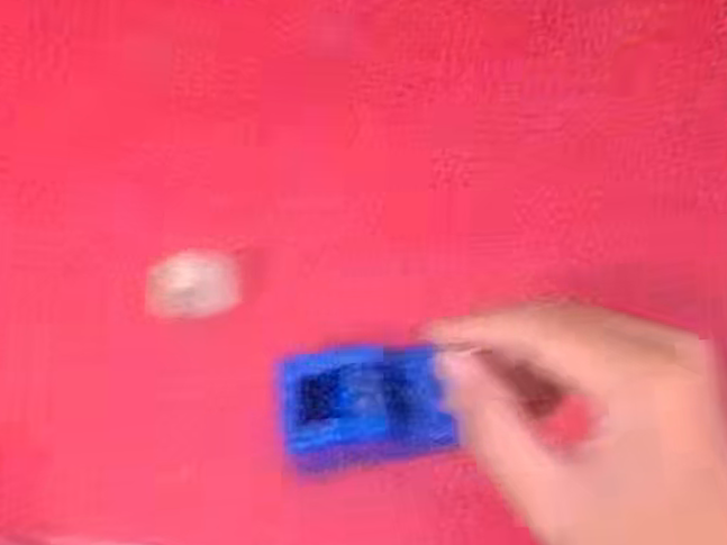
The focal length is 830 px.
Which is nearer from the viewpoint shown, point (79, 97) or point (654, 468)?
point (654, 468)

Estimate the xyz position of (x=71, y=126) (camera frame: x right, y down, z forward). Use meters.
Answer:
(-0.189, -0.095, 0.557)

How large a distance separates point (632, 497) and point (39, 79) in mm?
461

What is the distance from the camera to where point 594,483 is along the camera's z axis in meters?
0.272

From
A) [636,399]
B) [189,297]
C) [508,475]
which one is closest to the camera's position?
[636,399]

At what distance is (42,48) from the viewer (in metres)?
0.568

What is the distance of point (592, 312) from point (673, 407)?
0.137ft

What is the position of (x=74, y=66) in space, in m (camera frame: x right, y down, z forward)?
(-0.191, -0.137, 0.569)

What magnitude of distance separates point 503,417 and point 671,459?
2.27 inches

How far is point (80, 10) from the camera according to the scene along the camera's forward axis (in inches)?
23.09

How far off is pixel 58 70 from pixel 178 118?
81 millimetres

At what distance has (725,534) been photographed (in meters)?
0.265

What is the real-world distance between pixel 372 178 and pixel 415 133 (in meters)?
0.044

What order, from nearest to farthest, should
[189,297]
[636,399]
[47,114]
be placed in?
[636,399] < [189,297] < [47,114]

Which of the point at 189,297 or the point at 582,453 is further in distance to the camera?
the point at 189,297

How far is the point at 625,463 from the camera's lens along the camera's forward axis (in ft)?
0.871

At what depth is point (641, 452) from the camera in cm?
26.3

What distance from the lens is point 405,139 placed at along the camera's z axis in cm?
58.3

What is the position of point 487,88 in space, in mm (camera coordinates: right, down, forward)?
(86, -128, 567)

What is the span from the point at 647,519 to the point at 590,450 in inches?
1.12

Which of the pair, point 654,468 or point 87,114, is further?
point 87,114

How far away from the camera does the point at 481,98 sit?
567mm

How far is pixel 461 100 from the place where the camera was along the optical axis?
0.572 meters
